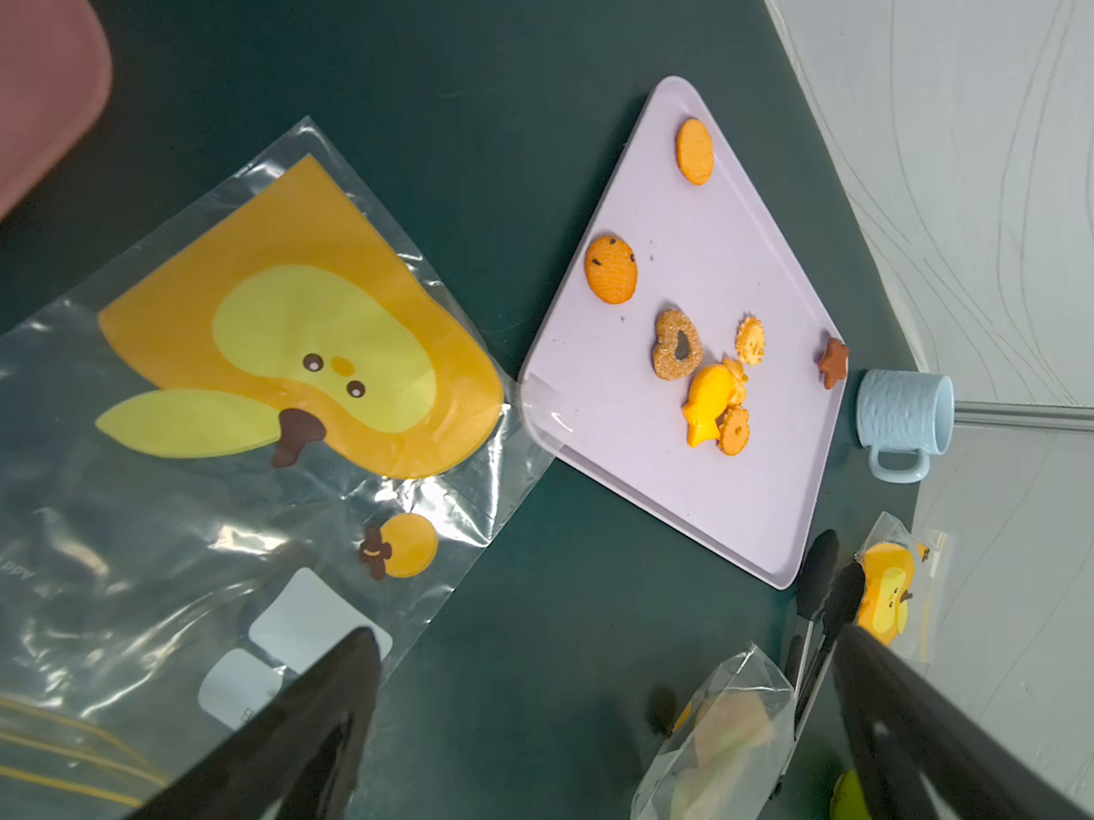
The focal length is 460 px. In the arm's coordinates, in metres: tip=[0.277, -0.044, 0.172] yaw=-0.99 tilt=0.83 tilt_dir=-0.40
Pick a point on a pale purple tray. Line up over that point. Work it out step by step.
Pale purple tray: at (715, 259)
Spot straight below the gripper: (375, 506)
Error right in the image ≈ 0.259 m
Error up in the image ≈ 0.142 m
Image right, in the arm's axes = (cos(yaw), sin(yaw)) = (cos(-0.99), sin(-0.99)) = (0.549, -0.836)
Image up, in the arm's axes = (-sin(yaw), cos(yaw)) = (0.836, 0.549)
Move = error right × image right + error up × image up = 0.259 × (0.549, -0.836) + 0.142 × (0.836, 0.549) = (0.261, -0.139) m
Goal = tip + move = (0.277, -0.044) + (0.261, -0.139) = (0.538, -0.183) m
Length of the move = √(0.261² + (-0.139)²) = 0.296 m
Lined up before moving (within 0.02 m)? 0.296 ≥ 0.02, so no
